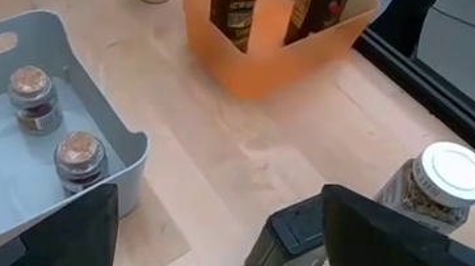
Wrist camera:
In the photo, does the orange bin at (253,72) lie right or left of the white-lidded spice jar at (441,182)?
left
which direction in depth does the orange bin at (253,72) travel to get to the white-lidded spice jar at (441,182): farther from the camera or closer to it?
closer
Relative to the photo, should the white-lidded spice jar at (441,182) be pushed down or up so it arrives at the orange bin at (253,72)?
up
